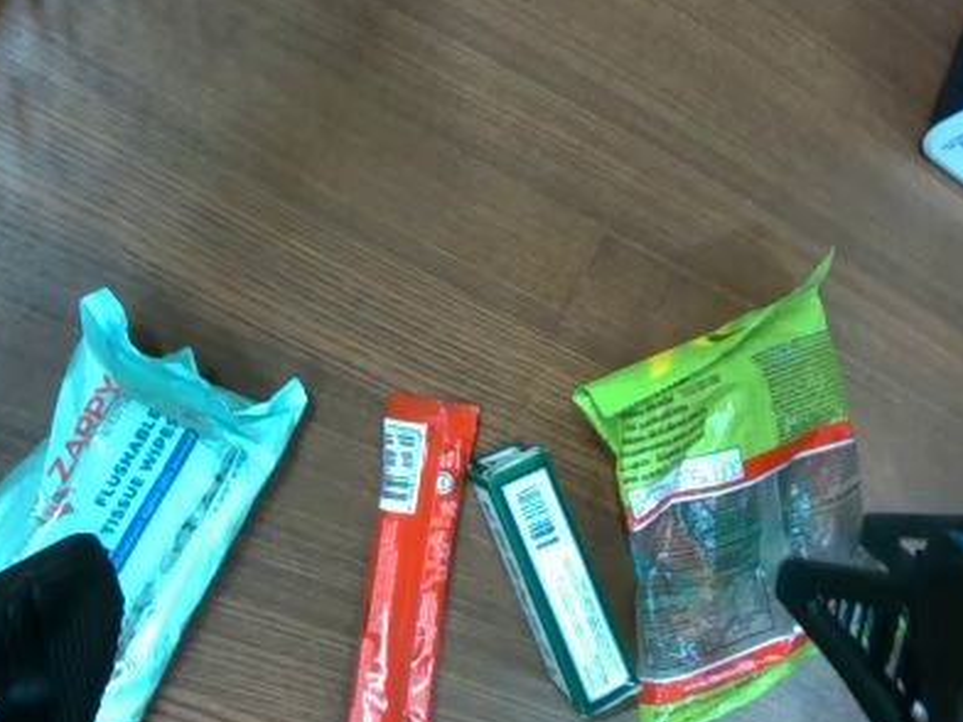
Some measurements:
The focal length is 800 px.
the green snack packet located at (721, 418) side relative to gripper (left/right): right
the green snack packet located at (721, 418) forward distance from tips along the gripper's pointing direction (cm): 18.2
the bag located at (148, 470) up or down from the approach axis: down
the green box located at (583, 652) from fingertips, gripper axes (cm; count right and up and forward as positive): (+2.3, -16.2, +12.4)
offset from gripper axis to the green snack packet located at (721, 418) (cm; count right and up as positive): (+7.7, -10.3)
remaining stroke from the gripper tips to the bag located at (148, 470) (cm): 12.2
